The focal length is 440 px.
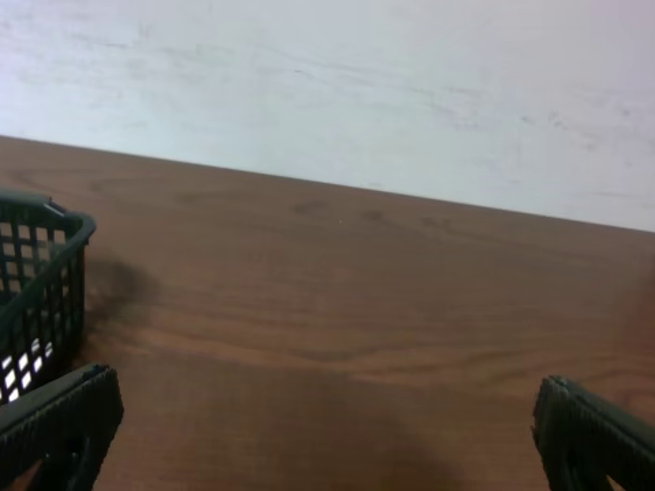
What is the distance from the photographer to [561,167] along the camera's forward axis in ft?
2.007

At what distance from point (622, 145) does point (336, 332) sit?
1.640 ft

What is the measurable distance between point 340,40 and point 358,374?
0.392 meters

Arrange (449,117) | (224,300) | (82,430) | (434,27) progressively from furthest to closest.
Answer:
(449,117)
(434,27)
(224,300)
(82,430)

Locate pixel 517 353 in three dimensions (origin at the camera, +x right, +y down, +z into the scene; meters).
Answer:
(0.163, 0.093, 0.379)

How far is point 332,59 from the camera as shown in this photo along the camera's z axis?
21.07 inches

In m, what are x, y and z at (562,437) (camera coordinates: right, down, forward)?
(0.045, 0.037, 0.085)

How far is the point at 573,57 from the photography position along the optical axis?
53.9 cm

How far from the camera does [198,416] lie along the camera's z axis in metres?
0.278

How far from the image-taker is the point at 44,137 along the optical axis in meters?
0.579

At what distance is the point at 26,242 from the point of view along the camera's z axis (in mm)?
302

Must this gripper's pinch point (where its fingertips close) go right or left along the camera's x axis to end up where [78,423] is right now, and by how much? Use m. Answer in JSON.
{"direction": "left", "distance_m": 0.045}

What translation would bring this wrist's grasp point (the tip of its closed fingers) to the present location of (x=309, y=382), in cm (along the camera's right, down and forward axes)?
(-1.2, 6.3, 22.1)

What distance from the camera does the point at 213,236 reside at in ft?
1.512

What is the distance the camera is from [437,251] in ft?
1.663

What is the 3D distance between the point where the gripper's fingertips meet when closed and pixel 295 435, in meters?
0.203

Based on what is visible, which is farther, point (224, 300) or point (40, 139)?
point (40, 139)

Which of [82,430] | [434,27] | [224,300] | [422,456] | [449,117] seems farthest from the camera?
[449,117]

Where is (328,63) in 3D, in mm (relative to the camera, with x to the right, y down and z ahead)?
(1, -222, 537)

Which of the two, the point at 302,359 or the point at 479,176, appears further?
the point at 479,176

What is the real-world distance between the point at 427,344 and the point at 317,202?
0.849ft

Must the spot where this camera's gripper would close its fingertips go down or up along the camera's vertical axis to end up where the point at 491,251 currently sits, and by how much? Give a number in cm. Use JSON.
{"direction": "up", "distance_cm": 2.7}

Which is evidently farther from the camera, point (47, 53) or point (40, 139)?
point (40, 139)

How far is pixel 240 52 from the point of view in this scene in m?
0.522

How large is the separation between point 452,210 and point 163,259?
38.7 cm

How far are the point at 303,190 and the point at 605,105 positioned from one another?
1.331 feet
